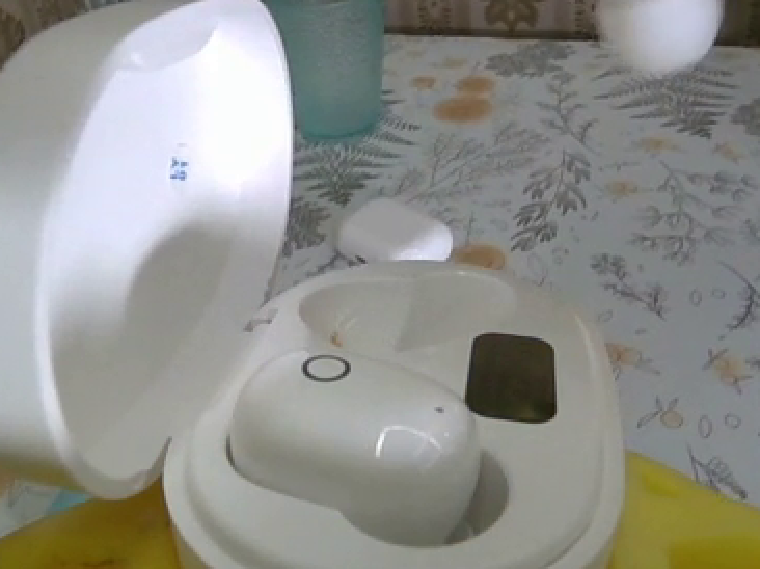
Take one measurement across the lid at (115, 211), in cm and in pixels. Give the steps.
Actual span ≈ 3.9 cm
Edge pixels: (58, 482), (160, 0)
Span in pixels = √((160 - 58)² + (482 - 0)²) = 493 px
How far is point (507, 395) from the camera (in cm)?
7.5
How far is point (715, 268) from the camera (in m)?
0.393
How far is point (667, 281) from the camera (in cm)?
38.8
